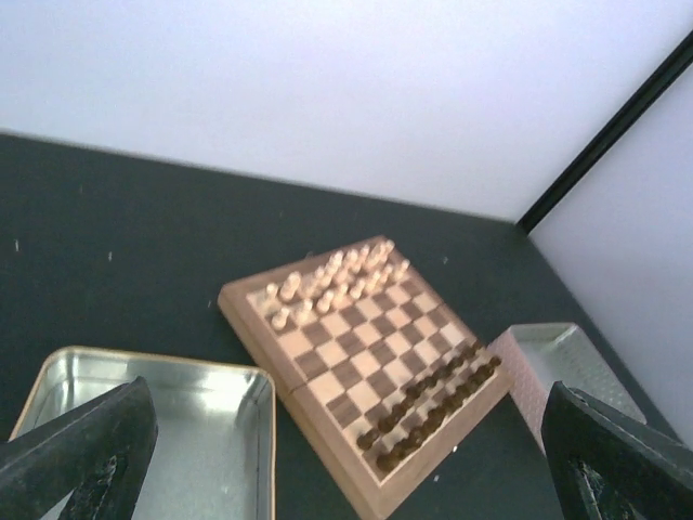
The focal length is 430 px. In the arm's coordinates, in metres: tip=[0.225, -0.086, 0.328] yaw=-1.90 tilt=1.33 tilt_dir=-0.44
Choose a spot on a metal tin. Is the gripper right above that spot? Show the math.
Metal tin: pixel (210, 471)
Where the gripper would land: below the image
Error right in the image ≈ 0.004 m
Error up in the image ≈ 0.108 m
Image right, in the arm's axes = (cos(yaw), sin(yaw)) = (cos(-1.90), sin(-1.90)) = (-0.323, -0.946)
Image up, in the arm's axes = (-sin(yaw), cos(yaw)) = (0.946, -0.323)
Move = error right × image right + error up × image up = 0.004 × (-0.323, -0.946) + 0.108 × (0.946, -0.323) = (0.101, -0.039) m
New position = tip + move = (0.225, -0.086) + (0.101, -0.039) = (0.326, -0.125) m
Length of the move = √(0.101² + (-0.039)²) = 0.108 m
Lined up (within 0.02 m)? 0.108 ≥ 0.02, so no
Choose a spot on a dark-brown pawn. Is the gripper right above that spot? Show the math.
Dark-brown pawn: pixel (369, 438)
Where the gripper would land: below the image
Error right in the image ≈ 0.139 m
Error up in the image ≈ 0.150 m
Image right, in the arm's axes = (cos(yaw), sin(yaw)) = (cos(-1.90), sin(-1.90)) = (-0.323, -0.946)
Image up, in the arm's axes = (-sin(yaw), cos(yaw)) = (0.946, -0.323)
Move = error right × image right + error up × image up = 0.139 × (-0.323, -0.946) + 0.150 × (0.946, -0.323) = (0.097, -0.180) m
New position = tip + move = (0.225, -0.086) + (0.097, -0.180) = (0.322, -0.266) m
Length of the move = √(0.097² + (-0.180)²) = 0.204 m
Lined up (within 0.02 m)? 0.204 ≥ 0.02, so no
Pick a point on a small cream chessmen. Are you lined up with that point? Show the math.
Small cream chessmen: pixel (279, 319)
Where the gripper would land: below the image
Error right in the image ≈ 0.032 m
Error up in the image ≈ 0.261 m
Image right, in the arm's axes = (cos(yaw), sin(yaw)) = (cos(-1.90), sin(-1.90)) = (-0.323, -0.946)
Image up, in the arm's axes = (-sin(yaw), cos(yaw)) = (0.946, -0.323)
Move = error right × image right + error up × image up = 0.032 × (-0.323, -0.946) + 0.261 × (0.946, -0.323) = (0.237, -0.115) m
New position = tip + move = (0.225, -0.086) + (0.237, -0.115) = (0.462, -0.201) m
Length of the move = √(0.237² + (-0.115)²) = 0.263 m
Lined up (within 0.02 m)? 0.263 ≥ 0.02, so no
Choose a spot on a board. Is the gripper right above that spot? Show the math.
Board: pixel (342, 362)
Where the gripper would land: below the image
Error right in the image ≈ 0.113 m
Error up in the image ≈ 0.237 m
Image right, in the arm's axes = (cos(yaw), sin(yaw)) = (cos(-1.90), sin(-1.90)) = (-0.323, -0.946)
Image up, in the arm's axes = (-sin(yaw), cos(yaw)) = (0.946, -0.323)
Move = error right × image right + error up × image up = 0.113 × (-0.323, -0.946) + 0.237 × (0.946, -0.323) = (0.188, -0.183) m
New position = tip + move = (0.225, -0.086) + (0.188, -0.183) = (0.413, -0.269) m
Length of the move = √(0.188² + (-0.183)²) = 0.262 m
Lined up (within 0.02 m)? 0.262 ≥ 0.02, so no
